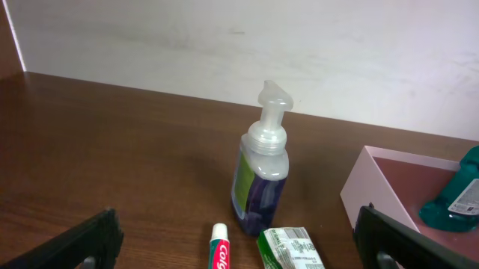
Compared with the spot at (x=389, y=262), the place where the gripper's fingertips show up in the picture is higher.
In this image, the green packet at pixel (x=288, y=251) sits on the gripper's right.
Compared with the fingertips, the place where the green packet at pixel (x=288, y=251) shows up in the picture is lower.
